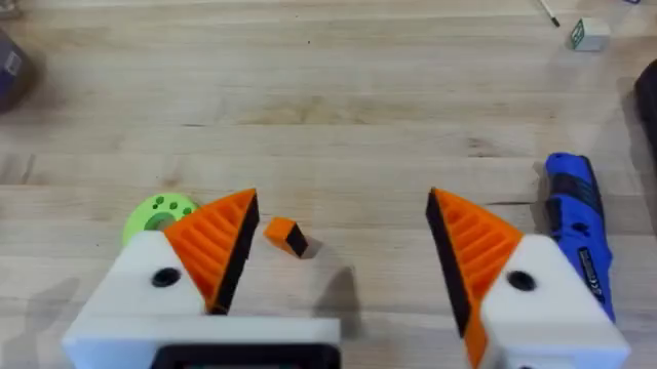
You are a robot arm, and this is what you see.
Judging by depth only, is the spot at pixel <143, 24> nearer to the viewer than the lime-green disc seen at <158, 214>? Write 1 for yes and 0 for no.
0

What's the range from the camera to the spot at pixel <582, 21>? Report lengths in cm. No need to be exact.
48 cm.

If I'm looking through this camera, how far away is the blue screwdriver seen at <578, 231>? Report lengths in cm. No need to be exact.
38 cm.

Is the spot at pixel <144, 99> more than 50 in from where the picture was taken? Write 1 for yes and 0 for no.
0

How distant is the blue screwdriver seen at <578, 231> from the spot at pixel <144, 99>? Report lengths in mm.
559 mm.

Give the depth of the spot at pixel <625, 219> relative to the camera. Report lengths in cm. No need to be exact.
41 cm.

